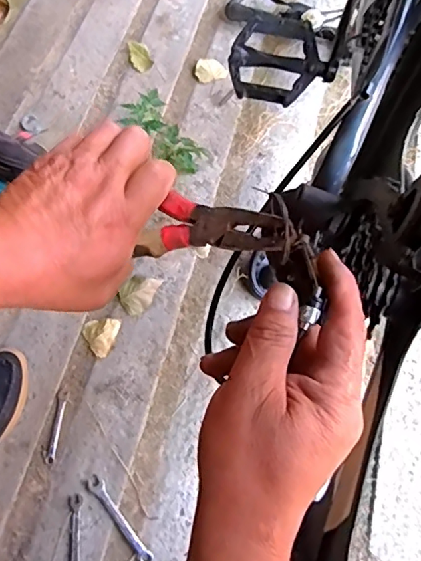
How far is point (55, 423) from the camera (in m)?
0.79
